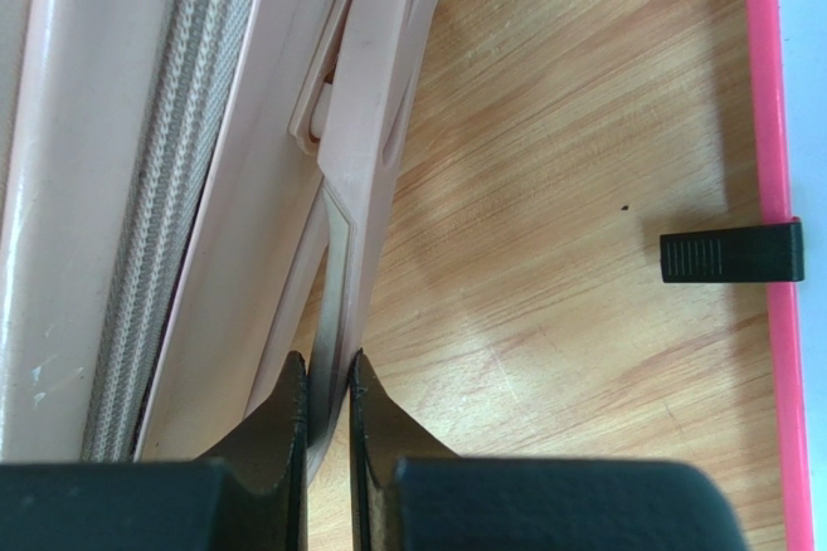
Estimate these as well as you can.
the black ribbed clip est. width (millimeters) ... 13
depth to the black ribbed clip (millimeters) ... 125
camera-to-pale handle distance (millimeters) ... 123
